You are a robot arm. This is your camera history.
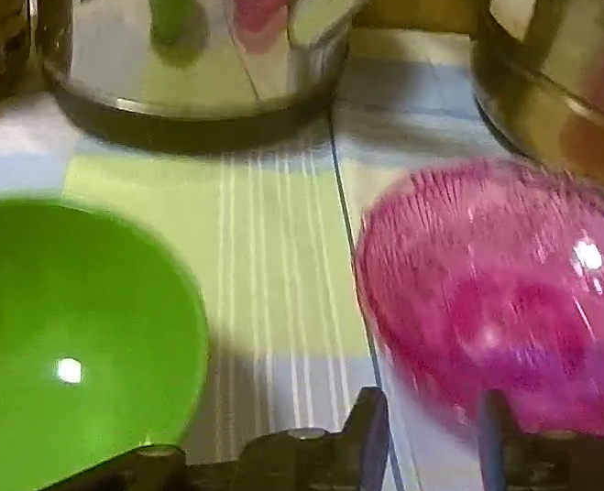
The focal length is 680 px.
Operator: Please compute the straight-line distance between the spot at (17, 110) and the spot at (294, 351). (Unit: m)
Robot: 0.28
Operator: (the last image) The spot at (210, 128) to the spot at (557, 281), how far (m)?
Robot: 0.23
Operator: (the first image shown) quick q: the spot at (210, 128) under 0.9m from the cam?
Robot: Yes.
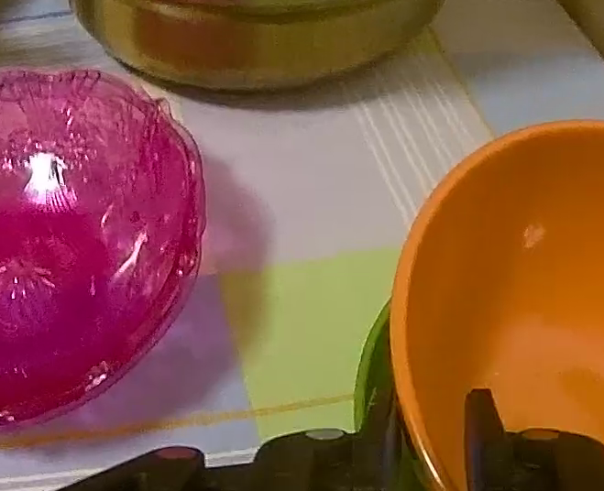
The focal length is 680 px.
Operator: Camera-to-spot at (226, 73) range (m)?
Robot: 0.36
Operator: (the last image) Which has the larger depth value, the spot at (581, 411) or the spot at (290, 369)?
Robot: spot at (290, 369)
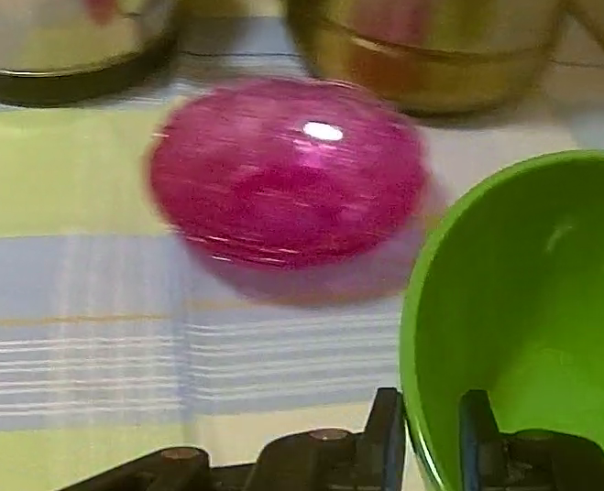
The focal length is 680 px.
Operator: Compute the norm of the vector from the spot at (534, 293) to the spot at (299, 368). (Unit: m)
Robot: 0.21
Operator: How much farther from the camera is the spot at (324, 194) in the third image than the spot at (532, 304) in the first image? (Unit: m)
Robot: 0.12
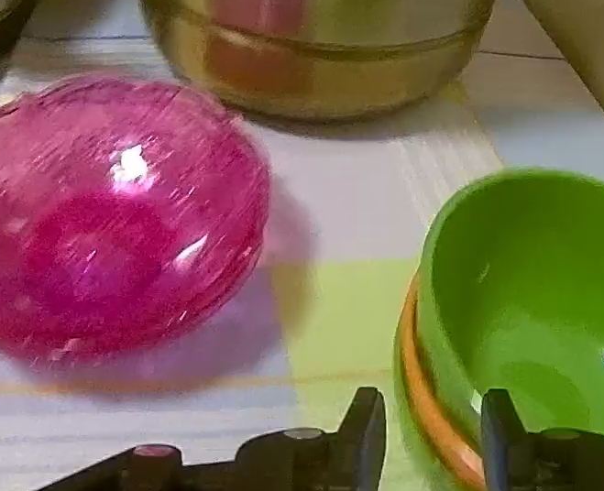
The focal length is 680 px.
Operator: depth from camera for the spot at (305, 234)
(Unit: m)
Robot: 0.39
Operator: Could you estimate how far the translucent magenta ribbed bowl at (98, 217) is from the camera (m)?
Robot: 0.37
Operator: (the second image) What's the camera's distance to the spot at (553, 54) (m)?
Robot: 0.44
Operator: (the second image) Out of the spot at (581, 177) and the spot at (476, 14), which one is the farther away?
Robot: spot at (476, 14)
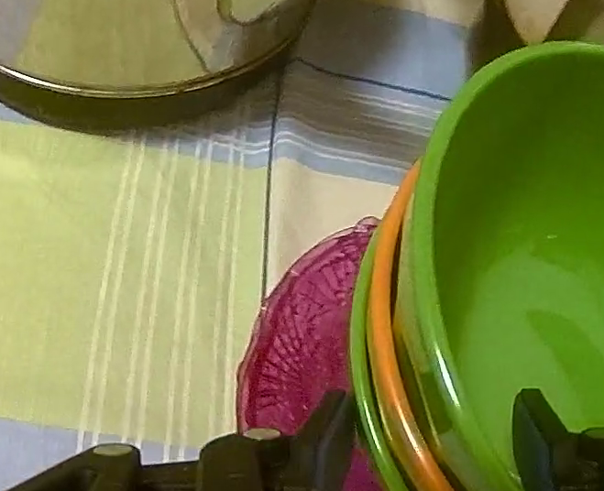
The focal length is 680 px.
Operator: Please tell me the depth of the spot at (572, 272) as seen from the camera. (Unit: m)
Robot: 0.20
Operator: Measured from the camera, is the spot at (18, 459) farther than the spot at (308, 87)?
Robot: No.
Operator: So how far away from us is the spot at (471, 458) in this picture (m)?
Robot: 0.11
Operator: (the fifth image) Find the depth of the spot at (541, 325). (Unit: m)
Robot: 0.20
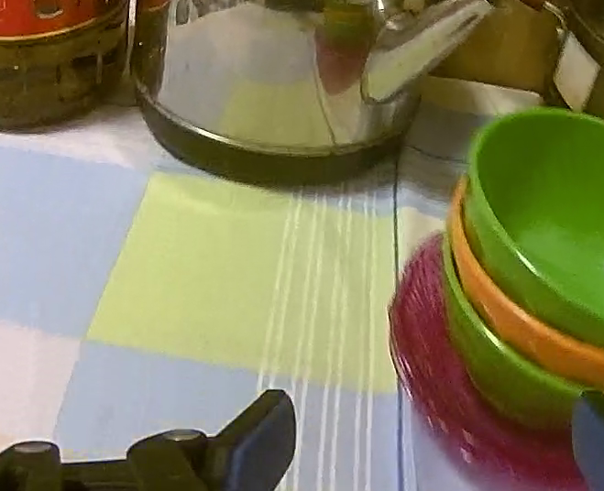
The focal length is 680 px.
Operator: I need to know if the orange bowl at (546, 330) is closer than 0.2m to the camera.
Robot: No.
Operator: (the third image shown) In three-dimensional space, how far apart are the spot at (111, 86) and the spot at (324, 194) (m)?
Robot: 0.22
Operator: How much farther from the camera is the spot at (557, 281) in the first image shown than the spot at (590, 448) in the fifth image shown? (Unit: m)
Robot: 0.26
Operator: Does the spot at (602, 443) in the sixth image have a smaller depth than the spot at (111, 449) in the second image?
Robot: Yes.
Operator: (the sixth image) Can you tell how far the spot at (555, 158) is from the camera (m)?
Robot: 0.34
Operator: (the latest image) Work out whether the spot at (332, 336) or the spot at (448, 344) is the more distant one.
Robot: spot at (332, 336)
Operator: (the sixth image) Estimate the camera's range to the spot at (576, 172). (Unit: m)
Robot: 0.34
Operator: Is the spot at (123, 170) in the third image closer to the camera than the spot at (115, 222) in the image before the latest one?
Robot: No.
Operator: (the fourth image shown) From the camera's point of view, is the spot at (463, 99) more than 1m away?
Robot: No.
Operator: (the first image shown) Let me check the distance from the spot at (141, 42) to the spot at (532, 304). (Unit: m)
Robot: 0.27
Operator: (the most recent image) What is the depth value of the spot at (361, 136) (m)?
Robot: 0.47
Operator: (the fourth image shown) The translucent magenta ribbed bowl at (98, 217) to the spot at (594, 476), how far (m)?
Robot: 0.33
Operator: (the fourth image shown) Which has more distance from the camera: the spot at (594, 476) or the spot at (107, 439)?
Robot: spot at (107, 439)
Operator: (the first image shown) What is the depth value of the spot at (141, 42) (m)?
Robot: 0.39
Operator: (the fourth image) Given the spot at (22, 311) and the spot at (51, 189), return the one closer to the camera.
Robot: spot at (22, 311)
